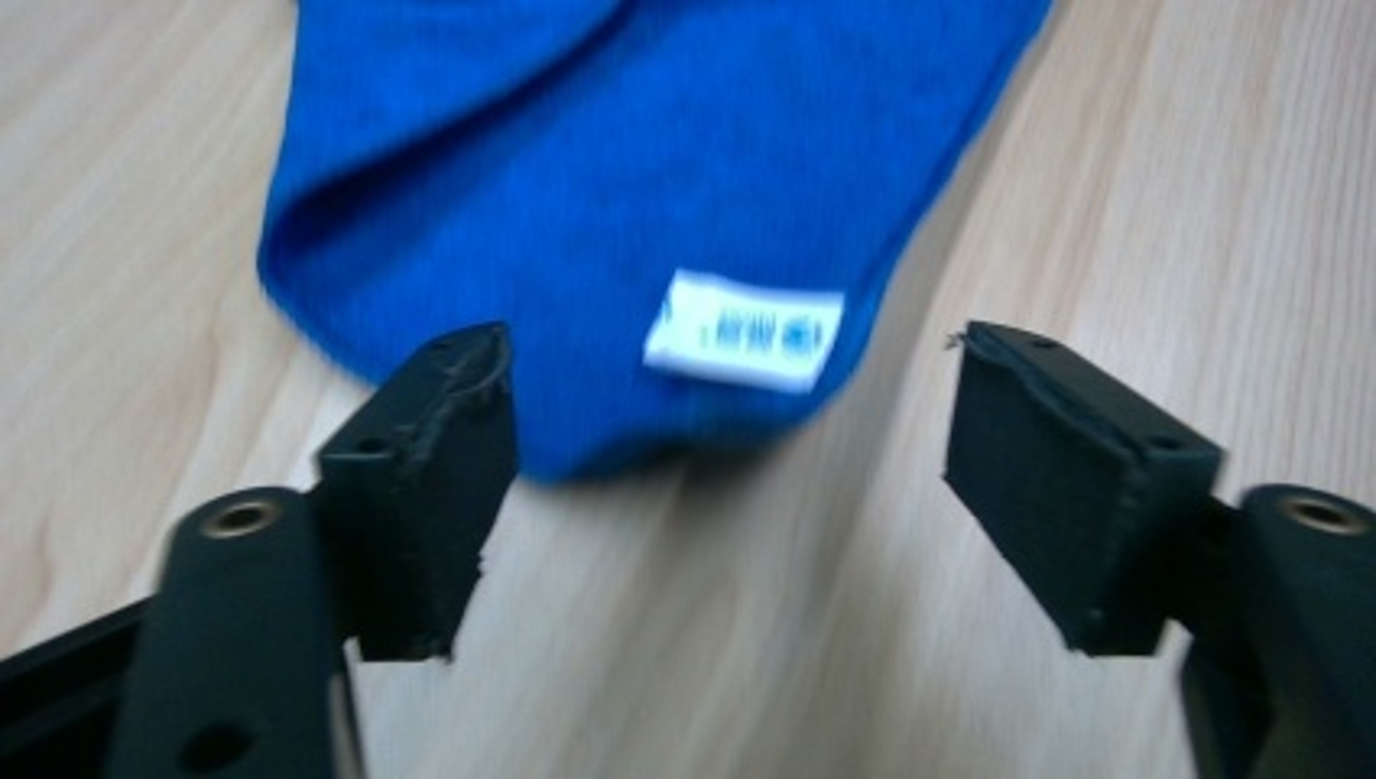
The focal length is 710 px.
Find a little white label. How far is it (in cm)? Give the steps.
Position in the image: (744, 329)
Endpoints: (658, 320), (831, 345)
Apparent size = √((831 − 658)² + (345 − 320)²) = 175 px
True size ≈ 3.6 cm
Distance from the camera = focal length × true size / apparent size = 710 × 3.6 / 175 = 14.6 cm
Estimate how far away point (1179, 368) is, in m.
0.140
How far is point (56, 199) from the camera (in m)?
0.185
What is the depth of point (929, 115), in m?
0.172
